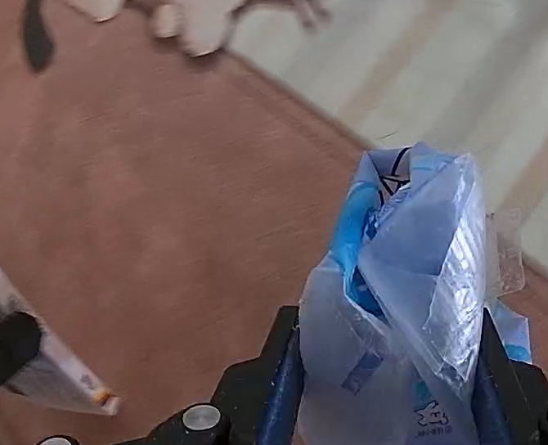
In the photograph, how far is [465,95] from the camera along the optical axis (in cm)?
20.3

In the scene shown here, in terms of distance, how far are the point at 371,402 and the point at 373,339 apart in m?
0.01

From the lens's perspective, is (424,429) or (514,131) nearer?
(424,429)

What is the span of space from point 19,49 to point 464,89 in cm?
32.8

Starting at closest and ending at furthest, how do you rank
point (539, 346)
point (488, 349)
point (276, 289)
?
point (488, 349)
point (539, 346)
point (276, 289)

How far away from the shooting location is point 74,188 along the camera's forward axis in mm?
289

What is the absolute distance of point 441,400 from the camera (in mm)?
83

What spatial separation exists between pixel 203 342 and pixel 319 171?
0.321ft

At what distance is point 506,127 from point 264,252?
0.396ft

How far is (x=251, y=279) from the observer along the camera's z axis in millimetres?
231

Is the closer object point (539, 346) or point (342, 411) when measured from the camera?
point (342, 411)

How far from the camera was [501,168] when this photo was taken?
0.19 m

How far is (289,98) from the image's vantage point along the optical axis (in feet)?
0.78

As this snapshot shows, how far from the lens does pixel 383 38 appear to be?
0.22 m

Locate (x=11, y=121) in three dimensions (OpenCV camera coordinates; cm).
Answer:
(-19.7, -6.9, 33.0)

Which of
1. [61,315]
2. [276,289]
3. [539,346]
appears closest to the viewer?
[539,346]

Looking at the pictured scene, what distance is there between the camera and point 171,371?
0.24 meters

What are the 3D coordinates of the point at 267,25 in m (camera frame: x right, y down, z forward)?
(-0.006, -0.101, 0.249)

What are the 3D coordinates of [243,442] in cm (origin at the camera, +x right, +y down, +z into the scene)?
(-0.6, 3.5, 7.5)

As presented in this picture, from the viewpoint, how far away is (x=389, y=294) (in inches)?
3.31

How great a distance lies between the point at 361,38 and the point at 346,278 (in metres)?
0.17

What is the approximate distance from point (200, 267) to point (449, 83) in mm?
144

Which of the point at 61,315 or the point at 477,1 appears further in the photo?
the point at 61,315
